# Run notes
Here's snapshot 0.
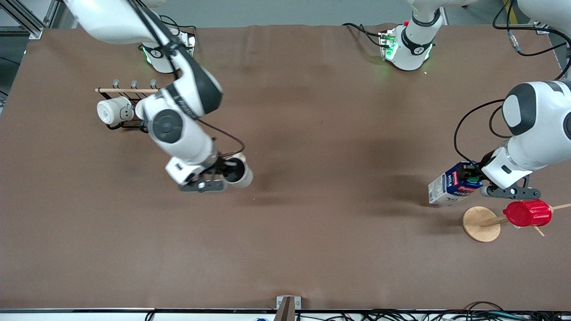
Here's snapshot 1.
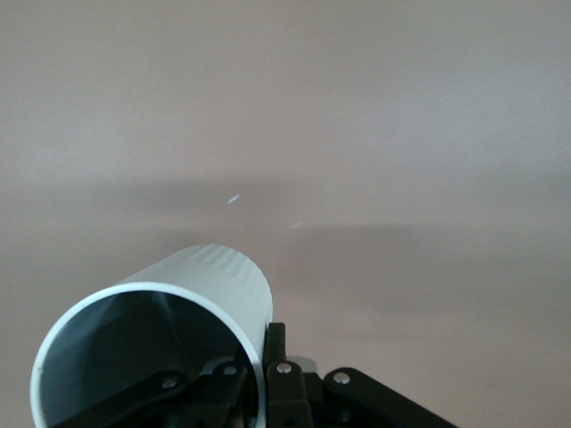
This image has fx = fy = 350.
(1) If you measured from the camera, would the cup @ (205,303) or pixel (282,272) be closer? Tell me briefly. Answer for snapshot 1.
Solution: Pretty sure it's the cup @ (205,303).
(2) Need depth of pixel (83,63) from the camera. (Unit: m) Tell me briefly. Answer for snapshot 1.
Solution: I'd say 0.310 metres.
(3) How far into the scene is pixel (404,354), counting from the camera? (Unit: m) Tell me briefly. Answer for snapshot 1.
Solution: Estimated at 0.330 metres.
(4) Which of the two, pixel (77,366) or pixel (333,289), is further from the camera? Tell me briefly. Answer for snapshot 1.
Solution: That's pixel (333,289).
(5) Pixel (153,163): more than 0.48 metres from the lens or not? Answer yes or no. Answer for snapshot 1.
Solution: no
